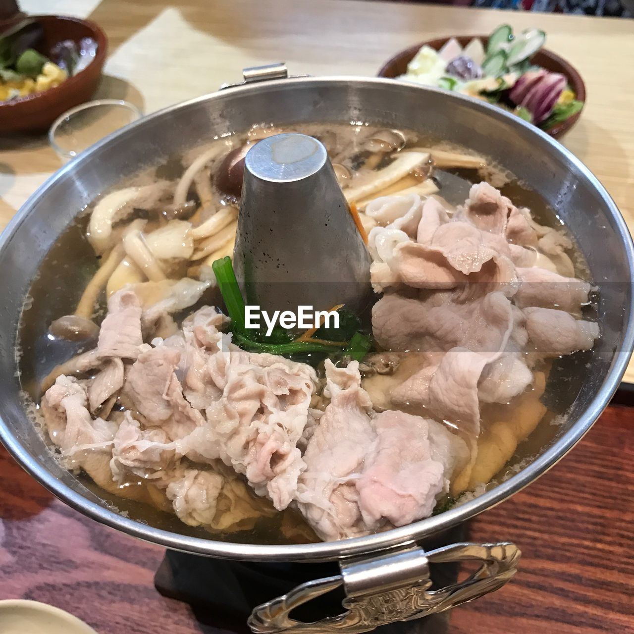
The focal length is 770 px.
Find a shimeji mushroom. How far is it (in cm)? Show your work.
Location: (388, 175)
Edge pixels: (344, 195), (429, 156)
Apparent size = sqrt((429 - 344)**2 + (195 - 156)**2) = 94 px
Actual size ~ 4.9 cm
Distance from the camera = focal length * actual size / apparent size = 770 * 4.9 / 94 = 40.1 cm
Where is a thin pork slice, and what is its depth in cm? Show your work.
Location: (337, 457)
Edge pixels: (326, 539), (352, 362)
Apparent size = sqrt((352 - 326)**2 + (539 - 362)**2) = 179 px
Actual size ~ 6.8 cm
Distance from the camera = focal length * actual size / apparent size = 770 * 6.8 / 179 = 29.3 cm
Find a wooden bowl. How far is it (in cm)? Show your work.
Location: (538, 60)
Edge pixels: (397, 52), (584, 88)
Apparent size = sqrt((584 - 397)**2 + (88 - 52)**2) = 190 px
Actual size ~ 12.1 cm
Distance from the camera = focal length * actual size / apparent size = 770 * 12.1 / 190 = 49.0 cm
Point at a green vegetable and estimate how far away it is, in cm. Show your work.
Location: (280, 334)
Edge pixels: (222, 297), (357, 354)
Apparent size = sqrt((357 - 222)**2 + (354 - 297)**2) = 147 px
Actual size ~ 6.6 cm
Distance from the camera = focal length * actual size / apparent size = 770 * 6.6 / 147 = 34.6 cm
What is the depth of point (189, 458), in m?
0.31
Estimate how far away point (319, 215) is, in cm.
31.9
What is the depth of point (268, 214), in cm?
31.5
